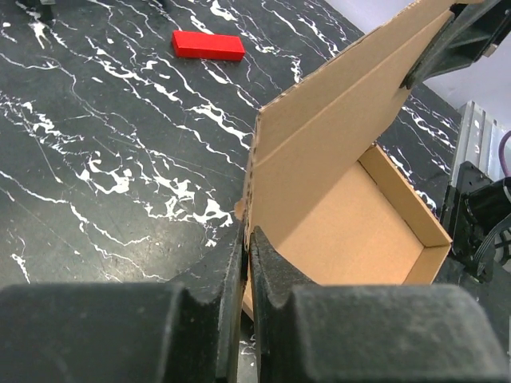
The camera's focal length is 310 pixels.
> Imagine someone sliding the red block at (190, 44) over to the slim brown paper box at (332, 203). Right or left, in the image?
right
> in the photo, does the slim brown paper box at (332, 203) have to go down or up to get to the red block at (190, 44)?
up
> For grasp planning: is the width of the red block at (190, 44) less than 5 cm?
yes
